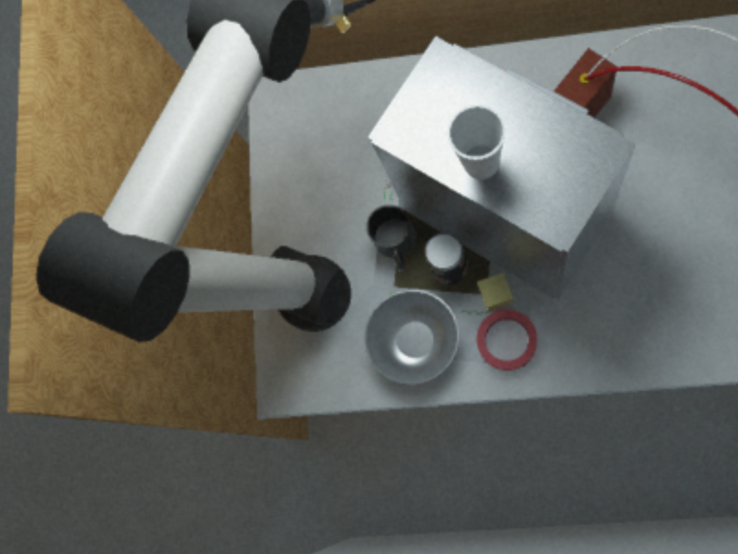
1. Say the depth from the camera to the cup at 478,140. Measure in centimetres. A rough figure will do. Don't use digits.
one hundred eighteen centimetres
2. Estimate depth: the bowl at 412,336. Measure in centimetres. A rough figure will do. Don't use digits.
one hundred fifty centimetres
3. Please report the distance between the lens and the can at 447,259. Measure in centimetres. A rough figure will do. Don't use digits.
one hundred forty centimetres
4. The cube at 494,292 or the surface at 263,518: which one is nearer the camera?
the cube at 494,292
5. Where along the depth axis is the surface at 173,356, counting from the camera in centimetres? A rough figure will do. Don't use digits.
one hundred forty-nine centimetres
